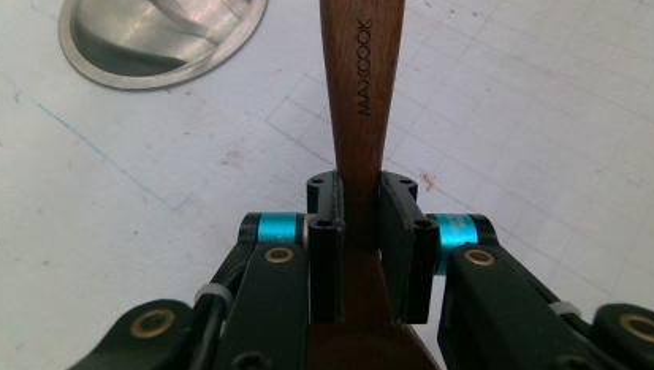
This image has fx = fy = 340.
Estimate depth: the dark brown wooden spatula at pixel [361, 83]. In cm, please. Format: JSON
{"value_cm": 9}
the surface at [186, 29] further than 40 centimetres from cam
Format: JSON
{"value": false}
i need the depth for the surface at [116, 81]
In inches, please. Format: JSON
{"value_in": 8}
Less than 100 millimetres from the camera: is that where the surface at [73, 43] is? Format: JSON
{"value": false}
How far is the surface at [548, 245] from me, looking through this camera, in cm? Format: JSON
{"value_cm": 16}
